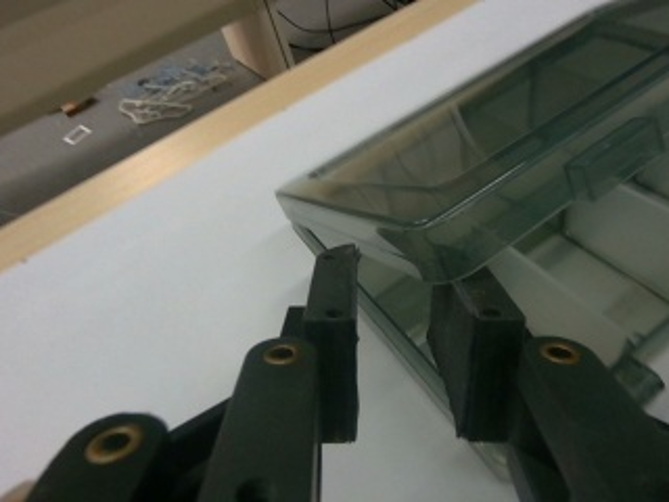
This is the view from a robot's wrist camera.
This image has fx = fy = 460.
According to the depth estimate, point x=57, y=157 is 1901 mm from the camera.
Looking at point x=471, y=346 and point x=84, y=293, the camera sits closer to point x=471, y=346.
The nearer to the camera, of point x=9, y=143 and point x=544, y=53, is point x=544, y=53.
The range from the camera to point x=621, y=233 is 179 mm.
